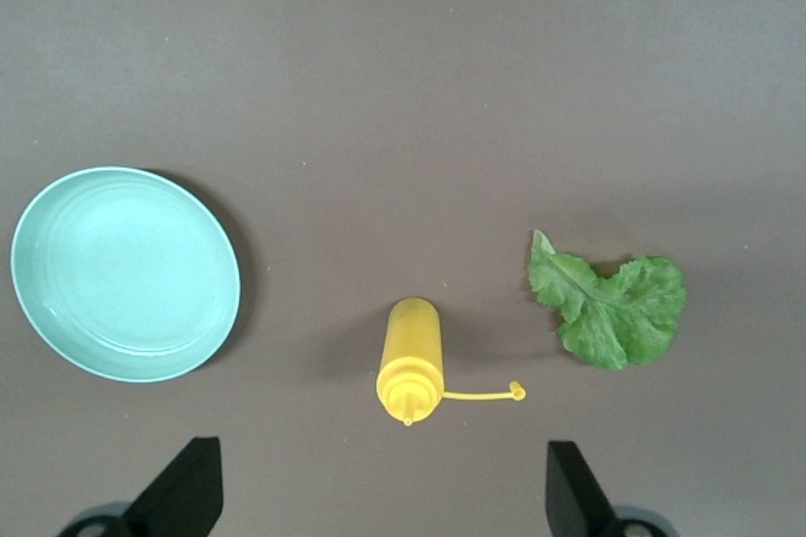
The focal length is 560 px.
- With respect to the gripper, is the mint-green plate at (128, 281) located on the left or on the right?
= left
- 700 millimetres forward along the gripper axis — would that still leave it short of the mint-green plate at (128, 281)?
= No
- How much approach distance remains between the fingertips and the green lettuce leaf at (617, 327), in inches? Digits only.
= 13.6
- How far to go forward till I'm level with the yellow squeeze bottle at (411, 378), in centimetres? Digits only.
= 21.0
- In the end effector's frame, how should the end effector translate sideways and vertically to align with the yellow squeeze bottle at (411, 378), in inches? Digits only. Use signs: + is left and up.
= (-0.1, -2.0)
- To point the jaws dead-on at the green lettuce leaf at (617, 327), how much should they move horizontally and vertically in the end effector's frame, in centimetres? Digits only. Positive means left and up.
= (-19.3, -5.1)
